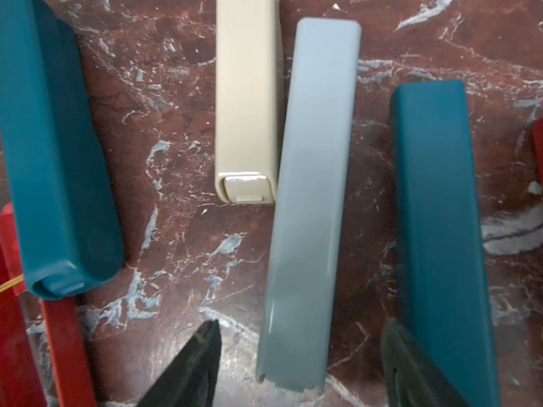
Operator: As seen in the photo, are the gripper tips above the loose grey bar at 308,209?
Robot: no
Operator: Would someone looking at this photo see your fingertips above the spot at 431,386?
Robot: yes
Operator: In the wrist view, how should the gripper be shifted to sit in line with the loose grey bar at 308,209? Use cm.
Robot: right: 0.3 cm / up: 2.7 cm
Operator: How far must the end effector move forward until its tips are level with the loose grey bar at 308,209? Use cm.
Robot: around 3.1 cm
